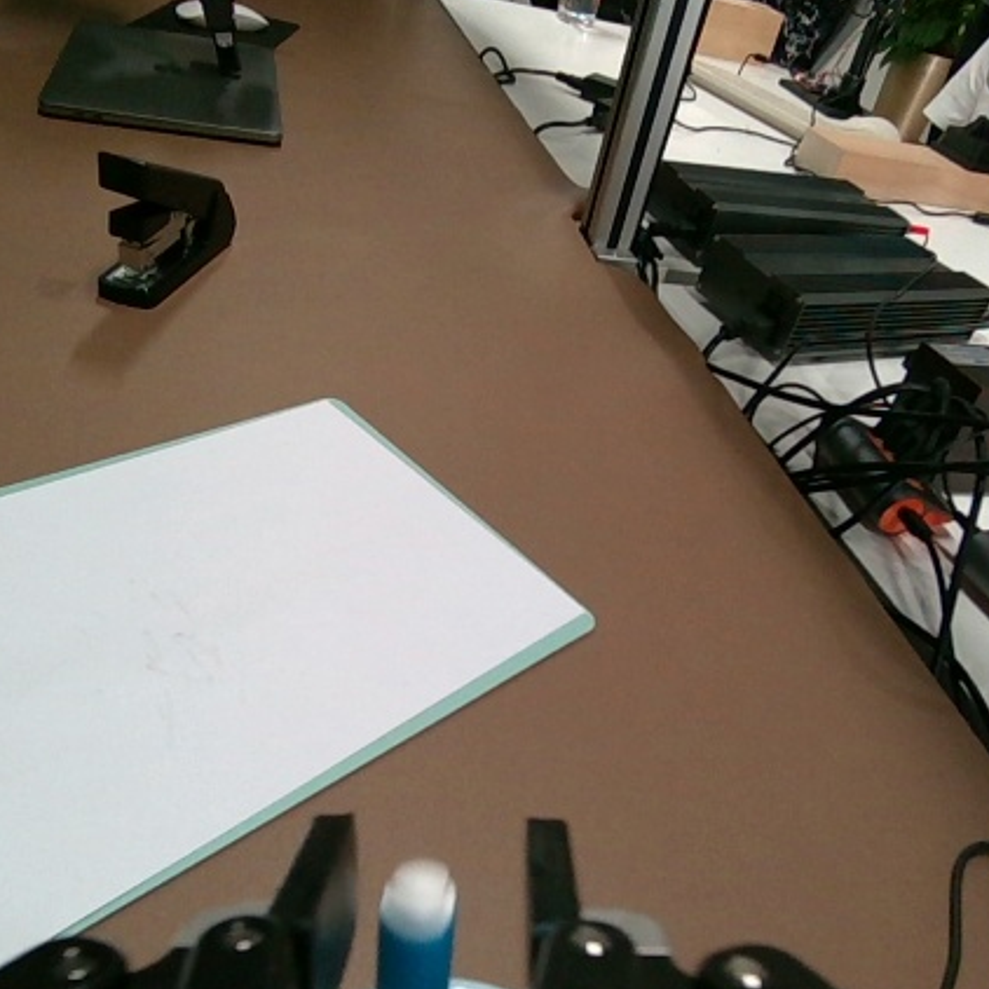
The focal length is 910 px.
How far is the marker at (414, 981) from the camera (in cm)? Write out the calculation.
True size ≈ 1.3 cm
Endpoints: (377, 979), (447, 984)
Size in pixels = √((447 − 377)² + (984 − 979)²) = 70 px
Depth = focal length × true size / size in pixels = 910 × 1.3 / 70 = 16.9 cm
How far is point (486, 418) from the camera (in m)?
0.563
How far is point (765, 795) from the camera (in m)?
0.380
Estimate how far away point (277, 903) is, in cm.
13.0
